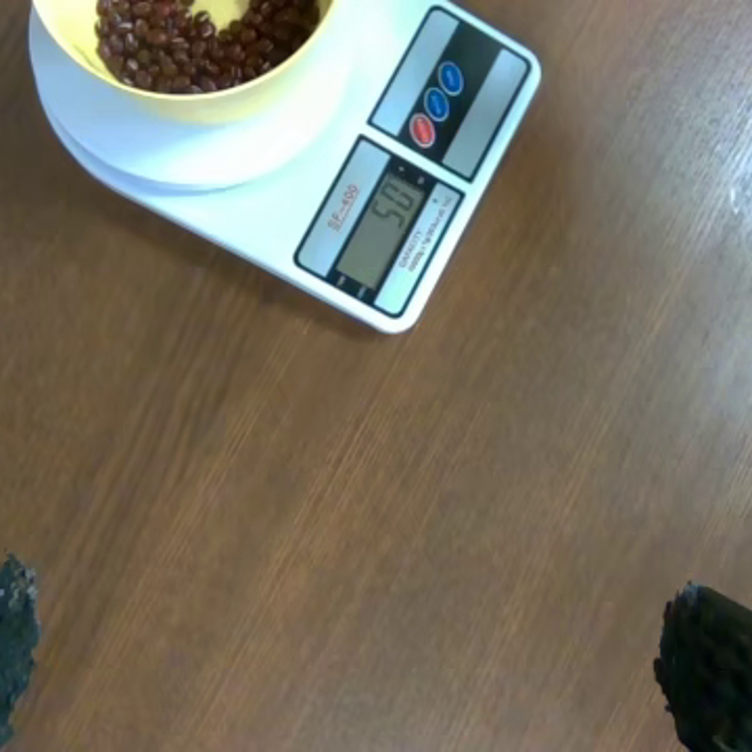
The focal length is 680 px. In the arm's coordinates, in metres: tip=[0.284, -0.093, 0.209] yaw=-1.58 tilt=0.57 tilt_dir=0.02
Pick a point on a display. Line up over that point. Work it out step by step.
Display: at (381, 232)
Spot straight below the gripper: (364, 505)
Error right in the picture ≈ 0.006 m
Error up in the picture ≈ 0.123 m
Picture right, in the arm's axes = (cos(yaw), sin(yaw)) = (cos(-1.58), sin(-1.58)) = (-0.009, -1.000)
Picture up, in the arm's axes = (-sin(yaw), cos(yaw)) = (1.000, -0.009)
Move = error right * picture right + error up * picture up = 0.006 * (-0.009, -1.000) + 0.123 * (1.000, -0.009) = (0.123, -0.007) m
New position = tip + move = (0.284, -0.093) + (0.123, -0.007) = (0.407, -0.100) m
Distance to move = sqrt(0.123^2 + (-0.007)^2) = 0.123 m
Lined up before moving (within 0.02 m)? 0.123 >= 0.02, so no
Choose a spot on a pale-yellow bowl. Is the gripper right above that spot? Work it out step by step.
Pale-yellow bowl: at (241, 105)
Spot straight below the gripper: (364, 505)
Error right in the picture ≈ -0.051 m
Error up in the picture ≈ 0.163 m
Picture right, in the arm's axes = (cos(yaw), sin(yaw)) = (cos(-1.58), sin(-1.58)) = (-0.009, -1.000)
Picture up, in the arm's axes = (-sin(yaw), cos(yaw)) = (1.000, -0.009)
Move = error right * picture right + error up * picture up = -0.051 * (-0.009, -1.000) + 0.163 * (1.000, -0.009) = (0.163, 0.050) m
New position = tip + move = (0.284, -0.093) + (0.163, 0.050) = (0.447, -0.043) m
Distance to move = sqrt(0.163^2 + 0.050^2) = 0.170 m
Lined up (within 0.02 m)? 0.170 >= 0.02, so no
